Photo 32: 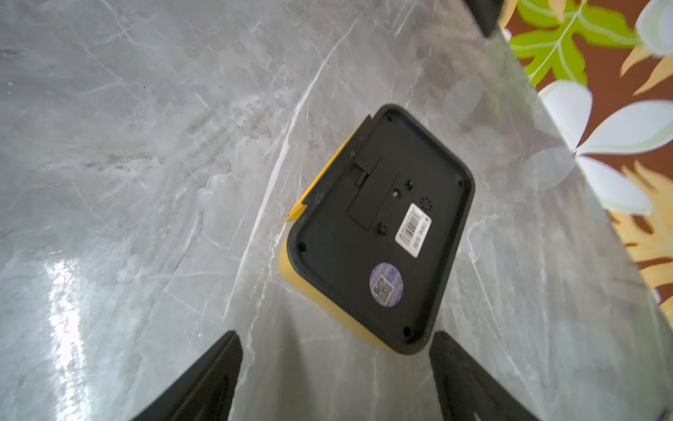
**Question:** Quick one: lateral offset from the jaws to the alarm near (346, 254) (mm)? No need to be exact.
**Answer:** 6 millimetres right.

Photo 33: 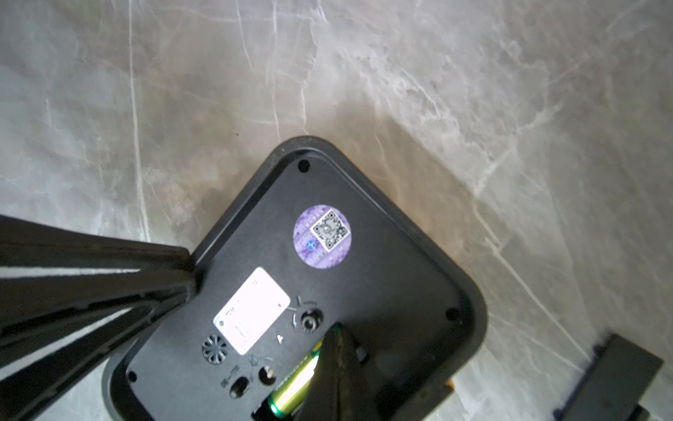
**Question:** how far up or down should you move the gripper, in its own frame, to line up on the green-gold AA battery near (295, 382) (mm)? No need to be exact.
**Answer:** Roughly 16 millimetres down.

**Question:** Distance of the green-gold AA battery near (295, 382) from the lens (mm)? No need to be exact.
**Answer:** The camera is 98 millimetres from the green-gold AA battery near (295, 382).

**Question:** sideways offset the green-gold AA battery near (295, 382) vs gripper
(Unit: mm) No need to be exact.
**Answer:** Probably 17 millimetres left.

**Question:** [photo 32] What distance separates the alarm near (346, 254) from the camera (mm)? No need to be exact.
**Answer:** Close to 138 millimetres.

